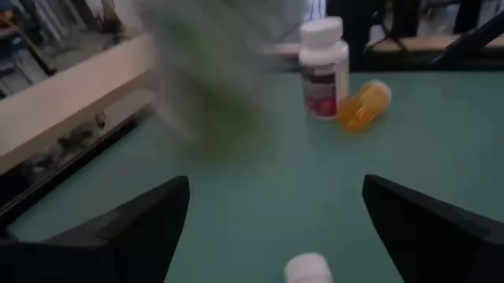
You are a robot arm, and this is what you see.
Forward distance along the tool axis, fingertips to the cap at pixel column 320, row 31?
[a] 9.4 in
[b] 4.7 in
[a] 9.4 in
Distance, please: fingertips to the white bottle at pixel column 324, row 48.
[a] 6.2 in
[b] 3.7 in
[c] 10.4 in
[c] 10.4 in
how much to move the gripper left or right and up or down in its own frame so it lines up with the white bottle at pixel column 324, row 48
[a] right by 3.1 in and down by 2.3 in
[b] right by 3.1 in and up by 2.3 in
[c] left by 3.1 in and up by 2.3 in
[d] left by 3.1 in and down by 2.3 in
[b] right by 3.1 in and up by 2.3 in
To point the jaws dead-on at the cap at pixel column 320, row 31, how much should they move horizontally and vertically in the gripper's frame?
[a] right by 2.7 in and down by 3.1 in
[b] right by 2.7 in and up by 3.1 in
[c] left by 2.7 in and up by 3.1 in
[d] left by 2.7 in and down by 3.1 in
[b] right by 2.7 in and up by 3.1 in
